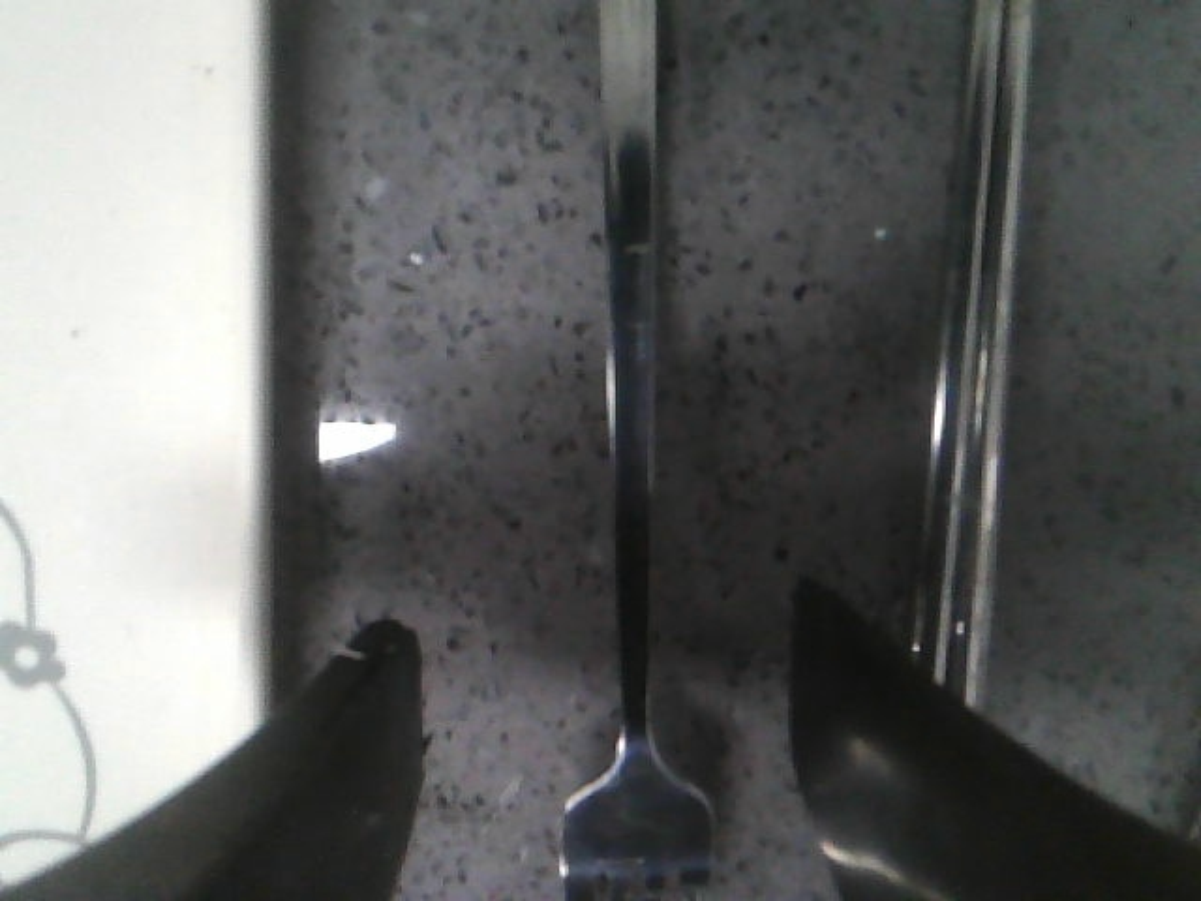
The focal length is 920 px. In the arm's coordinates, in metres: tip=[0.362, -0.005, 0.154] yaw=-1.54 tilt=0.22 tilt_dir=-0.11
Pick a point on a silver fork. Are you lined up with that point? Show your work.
Silver fork: pixel (633, 472)
Spot straight below the gripper: (609, 598)
Gap right in the picture ≈ 0.004 m
Gap up in the picture ≈ 0.020 m
Picture right, in the arm's axes = (cos(yaw), sin(yaw)) = (cos(-1.54), sin(-1.54)) = (0.031, -1.000)
Picture up, in the arm's axes = (-sin(yaw), cos(yaw)) = (1.000, 0.031)
Move = gap right · picture right + gap up · picture up = 0.004 · (0.031, -1.000) + 0.020 · (1.000, 0.031) = (0.020, -0.003) m
Target = tip + move = (0.362, -0.005) + (0.020, -0.003) = (0.382, -0.008) m
Length of the move = √(0.020² + (-0.003)²) = 0.02022 m
Lined up (within 0.02 m)? 0.02022 ≥ 0.02, so no
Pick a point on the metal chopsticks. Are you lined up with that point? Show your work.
Metal chopsticks: pixel (976, 338)
Spot straight below the gripper: (609, 598)
Gap right in the picture ≈ 0.057 m
Gap up in the picture ≈ 0.040 m
Picture right, in the arm's axes = (cos(yaw), sin(yaw)) = (cos(-1.54), sin(-1.54)) = (0.031, -1.000)
Picture up, in the arm's axes = (-sin(yaw), cos(yaw)) = (1.000, 0.031)
Move = gap right · picture right + gap up · picture up = 0.057 · (0.031, -1.000) + 0.040 · (1.000, 0.031) = (0.042, -0.056) m
Target = tip + move = (0.362, -0.005) + (0.042, -0.056) = (0.404, -0.061) m
Length of the move = √(0.042² + (-0.056)²) = 0.070 m
Lined up (within 0.02 m)? 0.070 ≥ 0.02, so no
